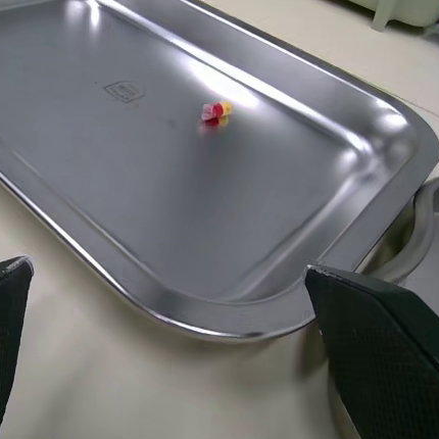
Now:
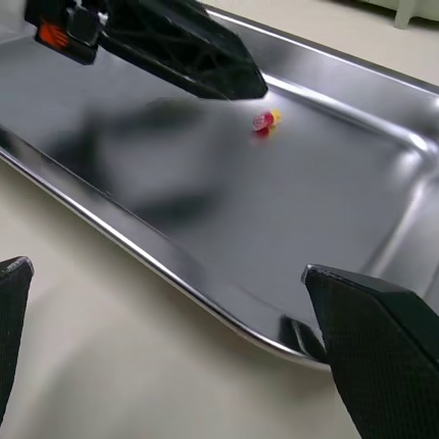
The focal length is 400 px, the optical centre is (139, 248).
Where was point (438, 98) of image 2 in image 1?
[374, 99]
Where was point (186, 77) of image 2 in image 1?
moved
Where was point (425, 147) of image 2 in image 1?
[360, 146]
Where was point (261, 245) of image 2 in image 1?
[182, 227]
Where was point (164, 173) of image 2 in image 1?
[107, 154]
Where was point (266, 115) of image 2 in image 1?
[216, 106]
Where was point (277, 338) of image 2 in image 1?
[154, 305]
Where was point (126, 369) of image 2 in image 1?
[33, 325]
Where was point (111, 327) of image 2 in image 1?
hidden
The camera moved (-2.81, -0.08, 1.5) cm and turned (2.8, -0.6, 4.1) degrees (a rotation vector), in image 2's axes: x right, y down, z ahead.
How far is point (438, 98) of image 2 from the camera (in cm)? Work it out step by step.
In image 1: (374, 99)
Lens distortion: too large to triangulate
Estimated depth ≈ 20.6 cm
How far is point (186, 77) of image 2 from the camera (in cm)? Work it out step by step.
In image 1: it moved, so can't triangulate
Estimated depth ≈ 17.3 cm
